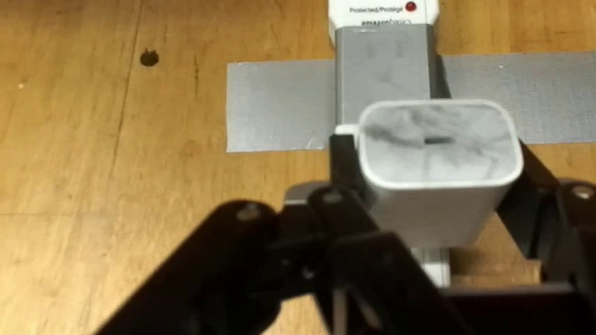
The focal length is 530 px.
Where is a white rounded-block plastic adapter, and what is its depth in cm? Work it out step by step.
Pixel: (439, 147)
Endpoints: (364, 176), (522, 169)
Apparent size = sqrt((522 - 364)**2 + (176 - 169)**2) = 158 px
Actual size ~ 4.2 cm
Depth = focal length * actual size / apparent size = 530 * 4.2 / 158 = 14.1 cm
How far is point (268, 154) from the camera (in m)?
0.243
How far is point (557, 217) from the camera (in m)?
0.120
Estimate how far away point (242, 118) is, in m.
0.251
